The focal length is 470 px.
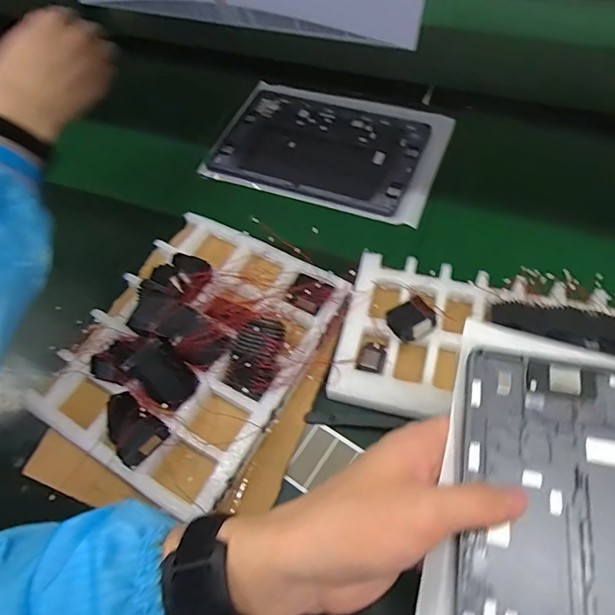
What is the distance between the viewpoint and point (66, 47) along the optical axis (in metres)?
0.42

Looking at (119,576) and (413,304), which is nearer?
(119,576)

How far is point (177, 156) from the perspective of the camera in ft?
2.48

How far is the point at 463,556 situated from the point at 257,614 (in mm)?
104

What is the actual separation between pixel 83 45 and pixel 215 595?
461mm

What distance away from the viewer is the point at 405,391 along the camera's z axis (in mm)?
404

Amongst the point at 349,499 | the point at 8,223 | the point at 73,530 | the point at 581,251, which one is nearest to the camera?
the point at 349,499

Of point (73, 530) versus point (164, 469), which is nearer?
point (73, 530)

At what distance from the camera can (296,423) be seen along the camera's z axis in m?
0.42

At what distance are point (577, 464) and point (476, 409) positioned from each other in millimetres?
57

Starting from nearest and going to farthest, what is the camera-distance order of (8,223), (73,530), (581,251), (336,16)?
(73,530)
(8,223)
(581,251)
(336,16)

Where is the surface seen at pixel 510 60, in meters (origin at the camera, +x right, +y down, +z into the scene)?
(0.299, -0.363, 0.695)

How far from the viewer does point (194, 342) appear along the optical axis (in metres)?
0.41

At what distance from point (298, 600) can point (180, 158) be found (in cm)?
68.4

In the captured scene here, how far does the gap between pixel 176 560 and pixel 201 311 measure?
250 millimetres

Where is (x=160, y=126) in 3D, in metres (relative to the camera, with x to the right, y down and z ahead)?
(-0.221, -0.272, 0.713)

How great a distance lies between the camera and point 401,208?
55.5cm

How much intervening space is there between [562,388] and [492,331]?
5.0 cm

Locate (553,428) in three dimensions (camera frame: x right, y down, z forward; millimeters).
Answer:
(137, 68, 264)

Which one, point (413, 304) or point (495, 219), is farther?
point (495, 219)

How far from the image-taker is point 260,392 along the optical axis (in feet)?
1.34

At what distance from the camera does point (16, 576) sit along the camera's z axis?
0.24 m

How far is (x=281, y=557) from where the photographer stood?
216 mm
